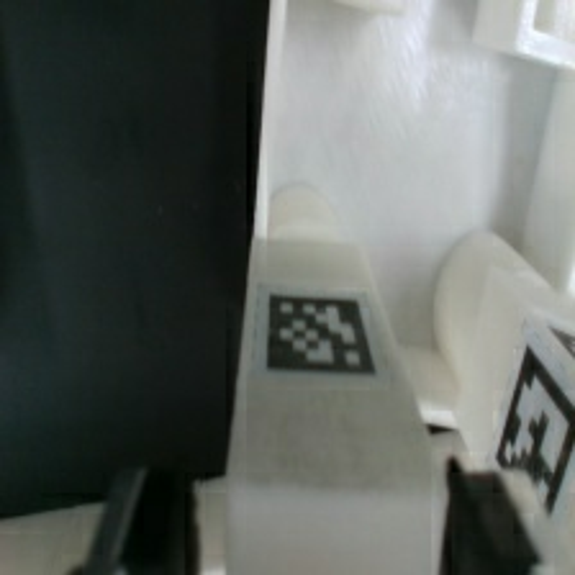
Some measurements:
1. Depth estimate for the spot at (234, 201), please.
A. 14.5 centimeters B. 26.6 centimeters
A
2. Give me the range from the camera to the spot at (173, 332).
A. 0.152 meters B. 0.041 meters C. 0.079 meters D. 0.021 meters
A
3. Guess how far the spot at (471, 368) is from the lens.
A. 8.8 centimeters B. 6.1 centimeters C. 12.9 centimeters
C
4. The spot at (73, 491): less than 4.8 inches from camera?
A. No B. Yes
A
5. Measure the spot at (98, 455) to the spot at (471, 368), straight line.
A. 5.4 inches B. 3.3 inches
A
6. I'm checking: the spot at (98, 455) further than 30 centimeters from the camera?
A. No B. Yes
A
